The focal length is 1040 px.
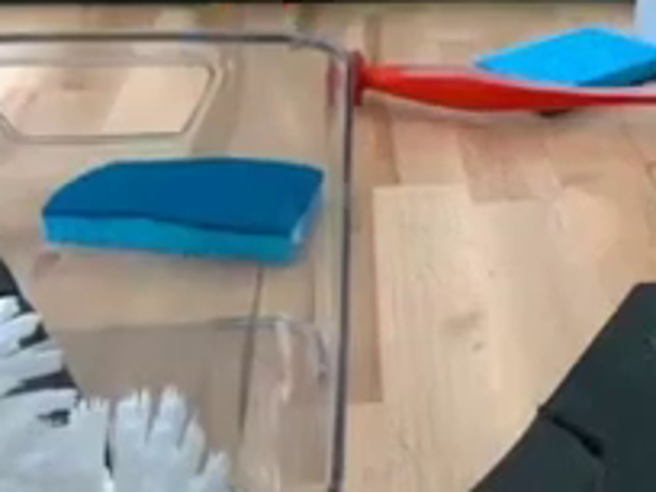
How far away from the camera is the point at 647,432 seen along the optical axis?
0.071 meters

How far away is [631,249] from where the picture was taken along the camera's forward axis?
0.447 metres

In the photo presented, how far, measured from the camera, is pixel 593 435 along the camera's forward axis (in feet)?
0.236

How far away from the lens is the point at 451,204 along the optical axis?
493 millimetres

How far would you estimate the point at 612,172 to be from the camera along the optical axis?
0.513m

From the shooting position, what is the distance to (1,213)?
20.17 inches

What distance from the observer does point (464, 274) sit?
441 mm

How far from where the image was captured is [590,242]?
17.91 inches

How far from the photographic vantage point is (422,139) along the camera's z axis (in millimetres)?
553

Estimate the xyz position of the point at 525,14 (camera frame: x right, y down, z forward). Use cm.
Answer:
(14.1, -16.8, 74.1)
